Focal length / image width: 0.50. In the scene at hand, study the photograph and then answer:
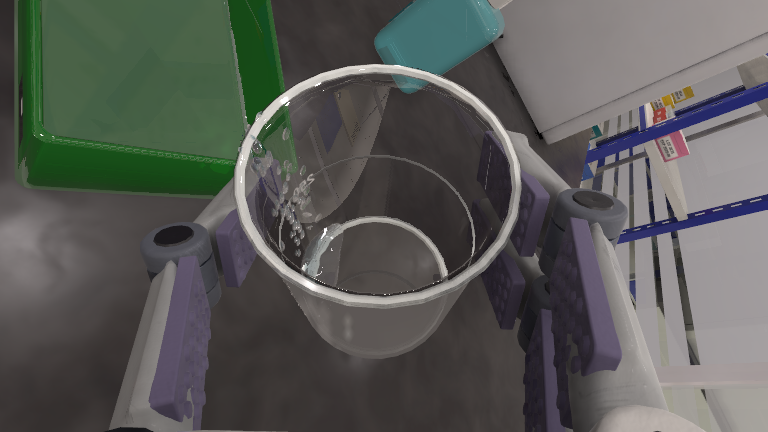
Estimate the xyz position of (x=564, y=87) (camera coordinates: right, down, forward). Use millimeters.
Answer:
(318, -226, 697)

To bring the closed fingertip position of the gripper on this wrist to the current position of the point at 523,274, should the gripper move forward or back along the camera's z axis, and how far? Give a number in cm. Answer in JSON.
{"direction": "back", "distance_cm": 1.8}

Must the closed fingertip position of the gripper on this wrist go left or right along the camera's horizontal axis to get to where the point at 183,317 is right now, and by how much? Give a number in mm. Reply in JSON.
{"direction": "left", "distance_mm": 35}

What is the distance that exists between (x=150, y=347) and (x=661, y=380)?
133.8cm

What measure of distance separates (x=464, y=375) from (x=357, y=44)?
351mm

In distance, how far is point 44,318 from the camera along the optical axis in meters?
0.175

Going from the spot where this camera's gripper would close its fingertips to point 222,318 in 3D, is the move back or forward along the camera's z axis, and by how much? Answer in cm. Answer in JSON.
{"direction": "forward", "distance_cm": 10.1}

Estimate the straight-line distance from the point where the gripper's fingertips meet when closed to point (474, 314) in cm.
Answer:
32.7

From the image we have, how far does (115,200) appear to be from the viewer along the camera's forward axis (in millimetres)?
209

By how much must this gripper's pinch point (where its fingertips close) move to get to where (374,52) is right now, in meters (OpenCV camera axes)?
(-0.008, -0.177, 0.305)

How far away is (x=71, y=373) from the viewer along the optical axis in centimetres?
17.6

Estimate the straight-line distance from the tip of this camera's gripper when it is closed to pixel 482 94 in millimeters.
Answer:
554

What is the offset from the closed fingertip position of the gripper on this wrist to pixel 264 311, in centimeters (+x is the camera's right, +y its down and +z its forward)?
(-7.4, 6.4, 12.1)

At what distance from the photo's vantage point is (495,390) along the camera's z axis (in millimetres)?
409

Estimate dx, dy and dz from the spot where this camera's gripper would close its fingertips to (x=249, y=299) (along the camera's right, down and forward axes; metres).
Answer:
(-0.082, 0.055, 0.116)

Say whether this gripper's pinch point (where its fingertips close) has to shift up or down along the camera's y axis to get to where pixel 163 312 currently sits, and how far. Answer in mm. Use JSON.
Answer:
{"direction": "down", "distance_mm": 21}

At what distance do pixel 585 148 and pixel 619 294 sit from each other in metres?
1.098

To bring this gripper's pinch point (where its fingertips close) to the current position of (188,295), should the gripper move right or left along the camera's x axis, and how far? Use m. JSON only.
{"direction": "left", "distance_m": 0.036}

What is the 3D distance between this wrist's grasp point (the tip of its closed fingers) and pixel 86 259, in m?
0.158

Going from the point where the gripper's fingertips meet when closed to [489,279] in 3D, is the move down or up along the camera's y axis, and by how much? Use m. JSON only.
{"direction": "down", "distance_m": 0.023}
